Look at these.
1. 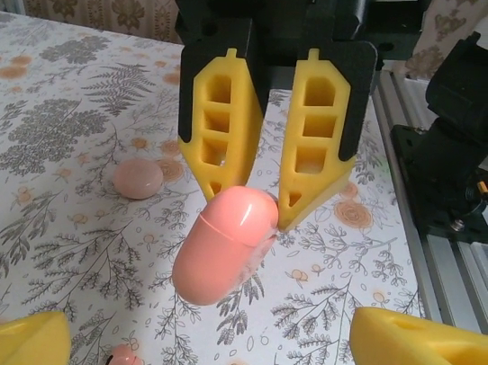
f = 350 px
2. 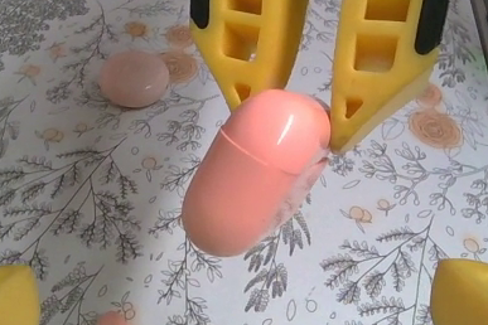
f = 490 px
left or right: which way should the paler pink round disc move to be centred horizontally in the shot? Right.
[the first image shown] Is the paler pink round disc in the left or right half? Left.
